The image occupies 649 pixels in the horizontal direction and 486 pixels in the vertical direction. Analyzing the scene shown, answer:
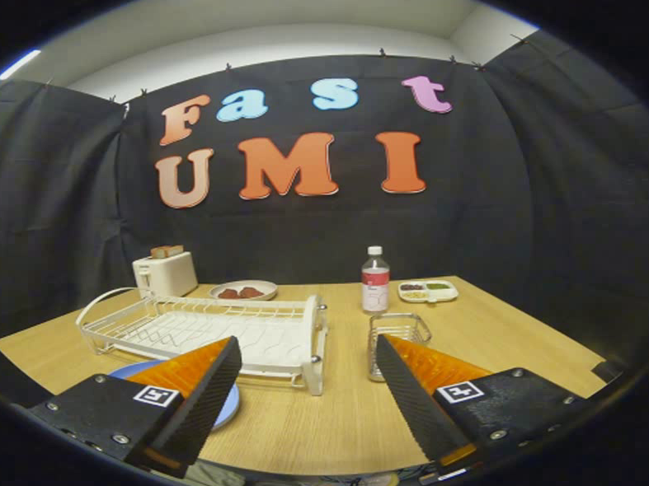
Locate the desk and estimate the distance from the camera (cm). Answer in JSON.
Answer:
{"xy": [324, 427], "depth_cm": 23.4}

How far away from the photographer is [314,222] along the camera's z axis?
88.7 centimetres

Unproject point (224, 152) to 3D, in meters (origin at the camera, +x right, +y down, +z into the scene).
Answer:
(-0.358, -0.383, 0.891)

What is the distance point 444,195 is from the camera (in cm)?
84.3

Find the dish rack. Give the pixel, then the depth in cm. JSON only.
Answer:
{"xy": [209, 331], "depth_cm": 48.3}

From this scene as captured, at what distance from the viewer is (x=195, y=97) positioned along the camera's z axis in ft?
2.883

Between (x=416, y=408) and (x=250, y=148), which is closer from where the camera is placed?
(x=416, y=408)

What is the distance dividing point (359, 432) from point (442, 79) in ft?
3.963

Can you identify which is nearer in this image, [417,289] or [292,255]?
[417,289]

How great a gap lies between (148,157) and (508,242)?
1476 mm

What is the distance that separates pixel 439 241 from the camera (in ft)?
2.820

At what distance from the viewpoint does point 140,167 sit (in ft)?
3.033

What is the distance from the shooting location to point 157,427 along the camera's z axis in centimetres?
4.7

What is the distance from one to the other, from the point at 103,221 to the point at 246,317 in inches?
34.89

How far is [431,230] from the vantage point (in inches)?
33.78

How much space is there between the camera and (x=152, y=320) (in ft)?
1.668

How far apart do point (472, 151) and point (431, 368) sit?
3.192 feet

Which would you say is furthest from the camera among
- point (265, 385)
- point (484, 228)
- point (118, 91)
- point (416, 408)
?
point (118, 91)

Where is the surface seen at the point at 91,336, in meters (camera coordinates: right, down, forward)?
(-0.416, 0.195, 0.321)
